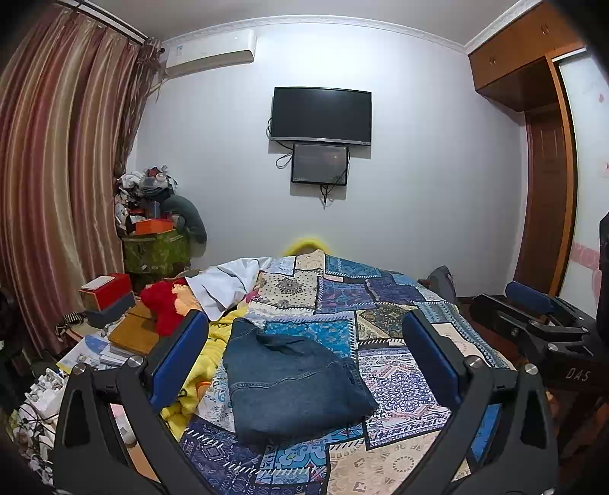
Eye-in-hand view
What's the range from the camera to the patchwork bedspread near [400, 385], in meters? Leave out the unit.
0.420
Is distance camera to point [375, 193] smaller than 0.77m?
no
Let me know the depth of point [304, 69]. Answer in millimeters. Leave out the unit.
1523
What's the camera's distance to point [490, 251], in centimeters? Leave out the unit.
178.0
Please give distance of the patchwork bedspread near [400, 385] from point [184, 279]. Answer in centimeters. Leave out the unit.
75.3
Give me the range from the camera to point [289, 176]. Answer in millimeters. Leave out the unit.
1746
